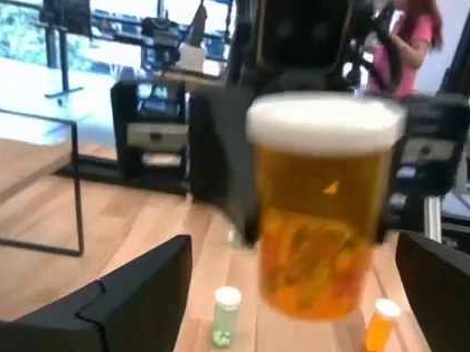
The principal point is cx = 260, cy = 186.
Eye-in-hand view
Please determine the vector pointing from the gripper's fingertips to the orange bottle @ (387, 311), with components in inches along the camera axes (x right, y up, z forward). (4.9, -4.4, 10.7)
